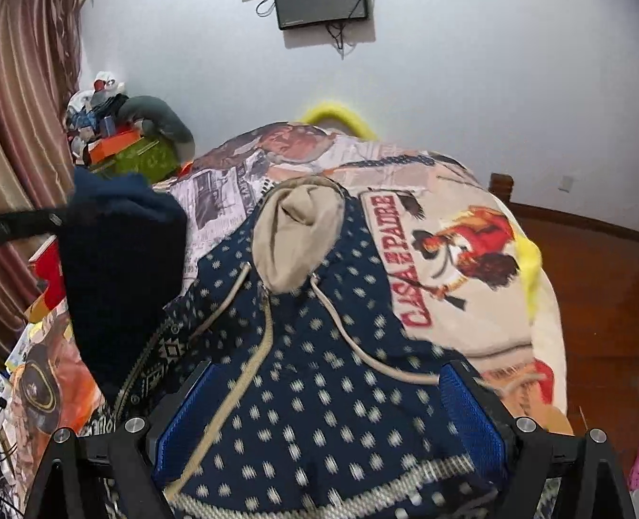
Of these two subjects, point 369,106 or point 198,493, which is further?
point 369,106

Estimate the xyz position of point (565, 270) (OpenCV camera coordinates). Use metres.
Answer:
(1.121, 0.025, 0.988)

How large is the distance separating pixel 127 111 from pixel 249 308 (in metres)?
1.555

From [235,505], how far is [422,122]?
144.9cm

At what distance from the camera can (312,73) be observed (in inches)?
46.40

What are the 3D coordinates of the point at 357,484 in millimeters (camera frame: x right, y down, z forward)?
(28, 169, 172)

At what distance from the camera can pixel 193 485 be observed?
185mm

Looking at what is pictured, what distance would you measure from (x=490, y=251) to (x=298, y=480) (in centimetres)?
35.7

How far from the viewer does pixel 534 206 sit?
1267 mm

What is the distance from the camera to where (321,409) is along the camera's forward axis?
0.233 metres

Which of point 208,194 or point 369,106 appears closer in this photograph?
point 208,194

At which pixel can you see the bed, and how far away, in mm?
(478, 293), 316 mm

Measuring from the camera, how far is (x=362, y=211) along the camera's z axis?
437 mm

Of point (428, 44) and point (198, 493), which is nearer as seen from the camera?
point (198, 493)

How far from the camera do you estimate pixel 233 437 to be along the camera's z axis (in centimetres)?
22.5

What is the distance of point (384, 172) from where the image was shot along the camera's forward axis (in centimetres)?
54.7

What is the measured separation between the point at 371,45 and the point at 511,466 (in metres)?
1.404

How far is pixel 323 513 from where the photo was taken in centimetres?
15.7
